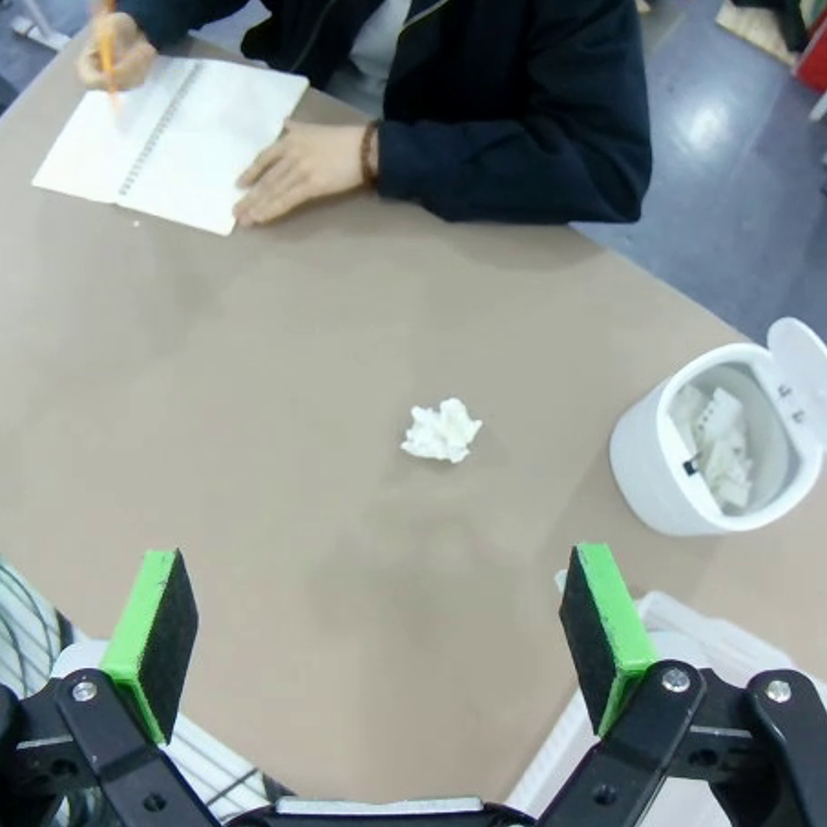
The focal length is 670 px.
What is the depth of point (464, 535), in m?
0.574
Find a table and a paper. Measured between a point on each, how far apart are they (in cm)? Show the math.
Table: pixel (128, 356), depth ~ 60.5 cm
Paper: pixel (444, 431), depth ~ 58.8 cm
Gap across the image ~ 31.8 cm
Depth gap = 60.5 - 58.8 = 1.7 cm
Straight-line distance = sqrt(gap across the image**2 + depth gap**2) = sqrt(31.8**2 + 1.7**2) = 31.8 cm
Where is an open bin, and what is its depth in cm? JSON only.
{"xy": [711, 435], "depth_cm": 53.0}
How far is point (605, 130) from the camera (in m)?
0.575
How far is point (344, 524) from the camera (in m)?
0.574
